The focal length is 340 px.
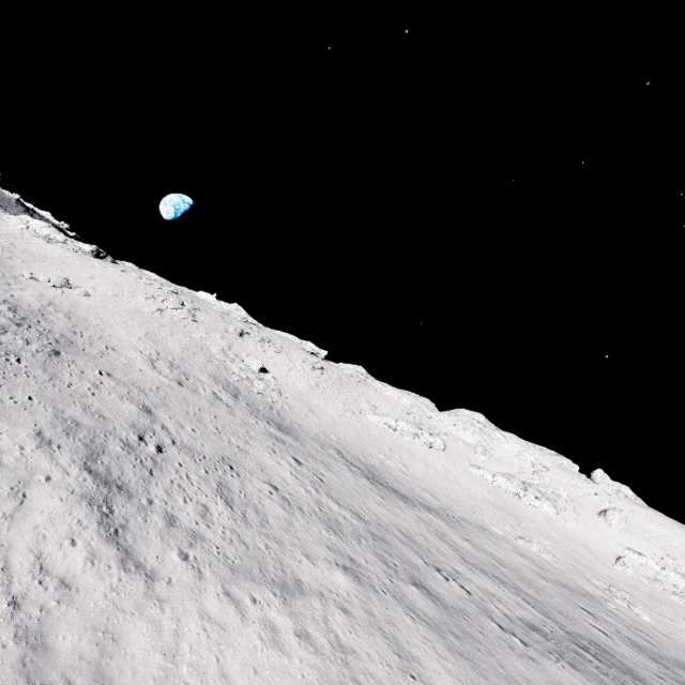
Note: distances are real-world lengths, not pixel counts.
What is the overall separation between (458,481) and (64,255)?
59943mm

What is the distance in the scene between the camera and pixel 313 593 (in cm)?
1220

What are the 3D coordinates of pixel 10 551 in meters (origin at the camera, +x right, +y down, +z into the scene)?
(-8.26, 5.20, 8.51)

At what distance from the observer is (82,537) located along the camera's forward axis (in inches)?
391

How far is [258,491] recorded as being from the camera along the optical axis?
17.2 meters

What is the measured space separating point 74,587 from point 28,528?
2.27 m

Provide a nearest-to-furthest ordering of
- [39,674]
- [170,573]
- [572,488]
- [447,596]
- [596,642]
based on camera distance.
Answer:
[39,674] → [170,573] → [447,596] → [596,642] → [572,488]

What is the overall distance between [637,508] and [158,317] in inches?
2886

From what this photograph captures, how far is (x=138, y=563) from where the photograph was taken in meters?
10.1

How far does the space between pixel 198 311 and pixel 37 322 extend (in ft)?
82.4

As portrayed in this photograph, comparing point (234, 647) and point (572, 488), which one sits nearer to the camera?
point (234, 647)

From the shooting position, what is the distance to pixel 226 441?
826 inches

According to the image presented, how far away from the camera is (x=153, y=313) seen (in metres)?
40.8

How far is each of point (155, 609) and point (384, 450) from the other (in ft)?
116

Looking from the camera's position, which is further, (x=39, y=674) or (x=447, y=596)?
(x=447, y=596)

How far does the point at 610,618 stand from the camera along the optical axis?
26141mm

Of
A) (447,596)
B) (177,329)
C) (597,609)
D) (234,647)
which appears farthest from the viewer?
(177,329)

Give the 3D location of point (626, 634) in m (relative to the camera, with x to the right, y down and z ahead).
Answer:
(20.28, 20.81, 24.44)

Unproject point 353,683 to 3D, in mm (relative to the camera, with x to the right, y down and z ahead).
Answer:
(314, 9525, 9570)

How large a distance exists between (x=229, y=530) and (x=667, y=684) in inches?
996

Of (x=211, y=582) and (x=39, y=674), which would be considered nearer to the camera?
(x=39, y=674)

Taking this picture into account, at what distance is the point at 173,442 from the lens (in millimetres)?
17516

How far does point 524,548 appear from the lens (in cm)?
3322
